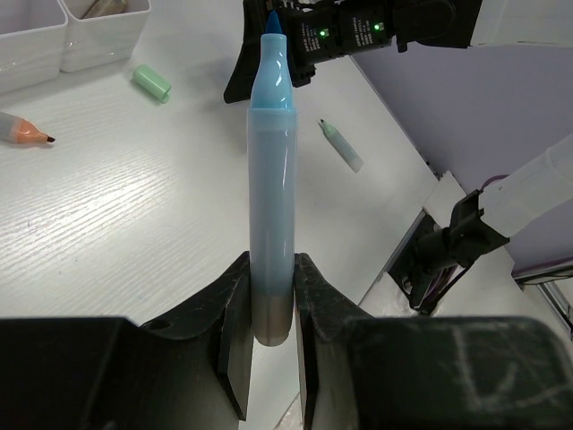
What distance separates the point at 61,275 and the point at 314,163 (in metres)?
0.364

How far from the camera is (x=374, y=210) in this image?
586 millimetres

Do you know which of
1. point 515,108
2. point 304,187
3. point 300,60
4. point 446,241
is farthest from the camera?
point 515,108

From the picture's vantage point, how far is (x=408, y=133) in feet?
2.665

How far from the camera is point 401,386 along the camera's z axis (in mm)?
30

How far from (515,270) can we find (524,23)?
0.656 m

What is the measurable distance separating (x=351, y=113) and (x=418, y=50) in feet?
0.731

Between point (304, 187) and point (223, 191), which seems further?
point (304, 187)

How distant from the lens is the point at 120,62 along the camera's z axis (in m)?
0.401

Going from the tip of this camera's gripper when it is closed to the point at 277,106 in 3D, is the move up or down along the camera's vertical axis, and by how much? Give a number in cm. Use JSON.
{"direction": "up", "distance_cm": 4.8}

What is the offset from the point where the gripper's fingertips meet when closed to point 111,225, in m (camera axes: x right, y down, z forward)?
(-0.161, -0.011, 0.179)

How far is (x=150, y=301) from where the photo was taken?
0.323 meters

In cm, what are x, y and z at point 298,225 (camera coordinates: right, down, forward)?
(1.3, 0.7, 47.0)

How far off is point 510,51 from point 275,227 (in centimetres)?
73.8

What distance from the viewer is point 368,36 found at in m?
0.367

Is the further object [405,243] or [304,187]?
[405,243]

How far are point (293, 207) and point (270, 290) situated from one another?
1.09 inches

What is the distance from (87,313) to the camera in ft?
0.951

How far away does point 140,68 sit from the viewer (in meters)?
0.394

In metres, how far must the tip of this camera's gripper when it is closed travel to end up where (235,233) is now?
0.264

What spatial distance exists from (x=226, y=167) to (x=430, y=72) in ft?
1.746

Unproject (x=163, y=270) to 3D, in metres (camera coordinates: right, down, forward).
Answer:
(-0.123, 0.049, 0.342)

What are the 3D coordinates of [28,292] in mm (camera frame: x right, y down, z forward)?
(-204, 57, 271)

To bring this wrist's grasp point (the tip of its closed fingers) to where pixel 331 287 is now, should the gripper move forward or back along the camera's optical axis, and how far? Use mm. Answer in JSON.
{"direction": "back", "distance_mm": 49}

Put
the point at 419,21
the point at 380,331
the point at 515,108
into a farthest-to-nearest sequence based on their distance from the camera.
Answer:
the point at 515,108, the point at 419,21, the point at 380,331

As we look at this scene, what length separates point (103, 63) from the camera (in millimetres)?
383

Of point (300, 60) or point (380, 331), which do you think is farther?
point (300, 60)
